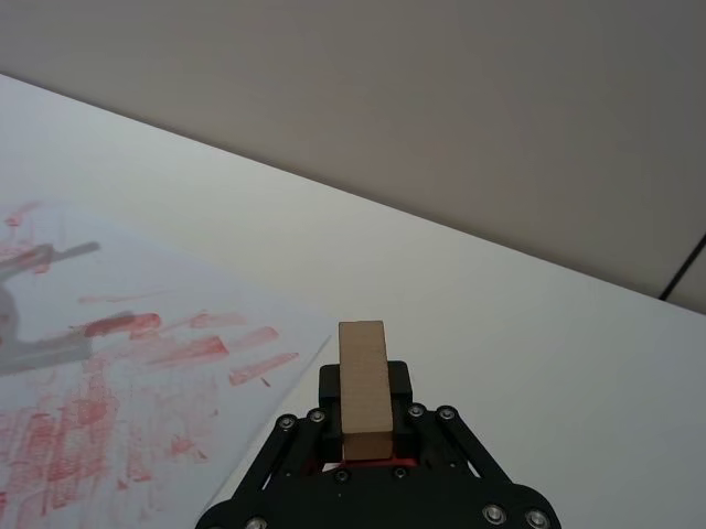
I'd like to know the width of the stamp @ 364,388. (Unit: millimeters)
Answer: 17 millimeters.
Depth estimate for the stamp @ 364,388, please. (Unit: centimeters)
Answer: 14.9 centimeters.
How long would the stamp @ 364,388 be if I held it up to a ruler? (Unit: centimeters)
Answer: 4.8 centimeters.
